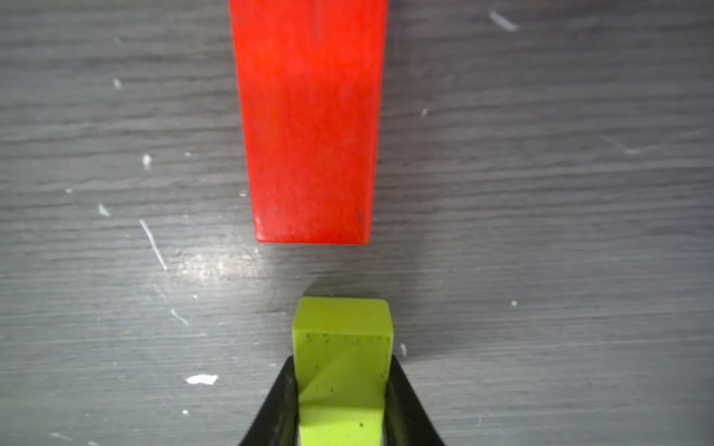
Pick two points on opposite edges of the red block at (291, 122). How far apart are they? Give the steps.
Actual span ≈ 2.9 cm
Opposite edges: (243, 122), (378, 122)
Apparent span = 378 − 243 = 135 px
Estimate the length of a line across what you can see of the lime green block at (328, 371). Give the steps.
Actual span ≈ 2.8 cm
Opposite edges: (295, 371), (388, 371)
Apparent span = 388 − 295 = 93 px
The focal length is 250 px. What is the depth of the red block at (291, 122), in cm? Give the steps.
Distance from the camera = focal length × actual span ÷ apparent span = 250 × 2.9 ÷ 135 = 5.4 cm
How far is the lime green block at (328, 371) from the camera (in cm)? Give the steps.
Distance from the camera = focal length × actual span ÷ apparent span = 250 × 2.8 ÷ 93 = 7.5 cm
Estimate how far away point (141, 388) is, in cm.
9.9
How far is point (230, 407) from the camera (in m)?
0.104
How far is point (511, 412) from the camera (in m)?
0.107
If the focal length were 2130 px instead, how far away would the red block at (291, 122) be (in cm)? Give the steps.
Distance from the camera = focal length × actual span ÷ apparent span = 2130 × 2.9 ÷ 135 = 45.8 cm
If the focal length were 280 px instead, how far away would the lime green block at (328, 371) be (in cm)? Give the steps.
Distance from the camera = focal length × actual span ÷ apparent span = 280 × 2.8 ÷ 93 = 8.4 cm
